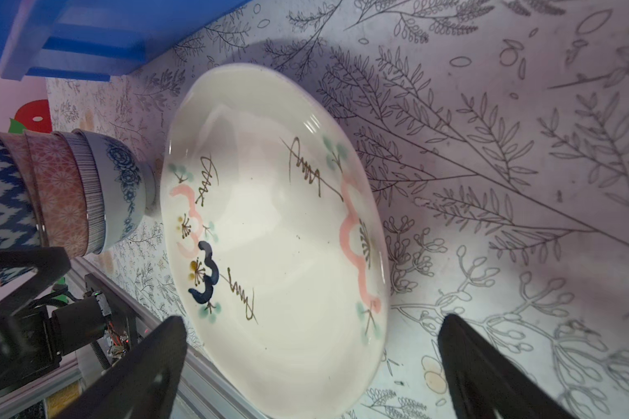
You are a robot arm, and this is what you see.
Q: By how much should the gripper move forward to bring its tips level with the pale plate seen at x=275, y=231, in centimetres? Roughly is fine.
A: 8 centimetres forward.
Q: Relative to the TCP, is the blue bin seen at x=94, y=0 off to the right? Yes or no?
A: No
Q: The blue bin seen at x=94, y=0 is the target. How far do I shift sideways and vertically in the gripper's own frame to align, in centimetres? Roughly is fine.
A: The sideways and vertical offset from the gripper's axis to the blue bin seen at x=94, y=0 is 12 centimetres left and 10 centimetres up.
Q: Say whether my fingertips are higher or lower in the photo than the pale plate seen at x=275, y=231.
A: In the photo, the fingertips appear lower than the pale plate seen at x=275, y=231.
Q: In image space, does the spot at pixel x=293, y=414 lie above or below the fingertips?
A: In the photo, the spot at pixel x=293, y=414 is below the fingertips.
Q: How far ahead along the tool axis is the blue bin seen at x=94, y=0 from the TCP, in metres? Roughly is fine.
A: It's 0.12 metres.
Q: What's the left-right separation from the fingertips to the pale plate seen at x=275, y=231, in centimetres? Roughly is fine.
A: 2 centimetres left to line up with the pale plate seen at x=275, y=231.
